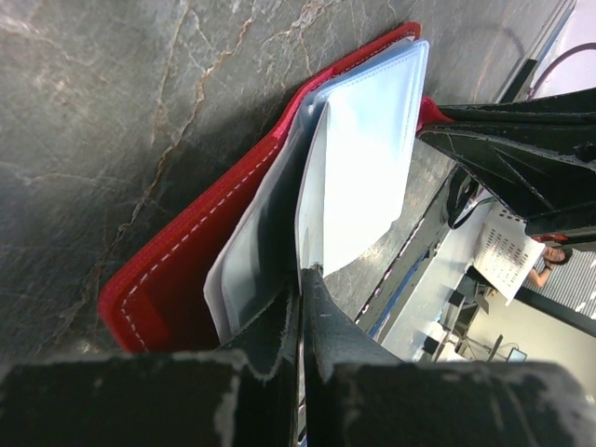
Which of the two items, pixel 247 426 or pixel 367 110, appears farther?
pixel 367 110

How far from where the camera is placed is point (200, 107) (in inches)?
3.76

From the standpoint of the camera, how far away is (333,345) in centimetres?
7.8

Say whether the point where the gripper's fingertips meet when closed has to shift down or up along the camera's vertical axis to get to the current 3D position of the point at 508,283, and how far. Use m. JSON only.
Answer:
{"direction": "down", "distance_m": 0.100}

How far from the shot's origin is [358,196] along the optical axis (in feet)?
0.56

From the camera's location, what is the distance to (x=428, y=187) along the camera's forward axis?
307 millimetres

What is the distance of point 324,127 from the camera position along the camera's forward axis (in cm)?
13.2

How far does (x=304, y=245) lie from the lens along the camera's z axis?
141 millimetres

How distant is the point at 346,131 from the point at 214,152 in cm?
5.7

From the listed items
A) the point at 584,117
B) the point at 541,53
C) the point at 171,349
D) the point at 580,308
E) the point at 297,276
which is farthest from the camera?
the point at 580,308

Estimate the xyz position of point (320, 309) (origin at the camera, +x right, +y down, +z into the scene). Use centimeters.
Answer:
(0.6, 2.1, 10.0)

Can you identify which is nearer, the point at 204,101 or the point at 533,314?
the point at 204,101

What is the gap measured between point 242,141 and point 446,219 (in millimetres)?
335

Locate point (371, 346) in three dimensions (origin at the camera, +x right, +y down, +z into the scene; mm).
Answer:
(14, 24, 79)

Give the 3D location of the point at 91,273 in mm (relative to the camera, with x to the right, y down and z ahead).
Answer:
(-46, 11, 90)

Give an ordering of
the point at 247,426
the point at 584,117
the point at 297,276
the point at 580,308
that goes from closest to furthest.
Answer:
the point at 247,426 < the point at 297,276 < the point at 584,117 < the point at 580,308

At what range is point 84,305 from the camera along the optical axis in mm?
92

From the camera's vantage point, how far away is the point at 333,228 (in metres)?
0.17

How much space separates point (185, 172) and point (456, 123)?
155mm

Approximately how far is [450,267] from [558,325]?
3.73 meters

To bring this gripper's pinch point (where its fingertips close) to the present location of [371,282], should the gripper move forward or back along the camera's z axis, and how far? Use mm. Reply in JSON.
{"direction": "forward", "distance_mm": 136}

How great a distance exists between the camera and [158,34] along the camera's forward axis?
0.08 metres

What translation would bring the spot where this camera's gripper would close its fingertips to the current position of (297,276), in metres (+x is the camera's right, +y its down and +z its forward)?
(-0.001, -0.002, -0.018)

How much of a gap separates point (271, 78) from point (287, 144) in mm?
19

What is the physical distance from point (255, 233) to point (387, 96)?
77 mm

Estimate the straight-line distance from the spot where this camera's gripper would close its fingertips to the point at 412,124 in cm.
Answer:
8.2

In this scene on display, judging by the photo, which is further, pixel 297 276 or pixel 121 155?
pixel 297 276
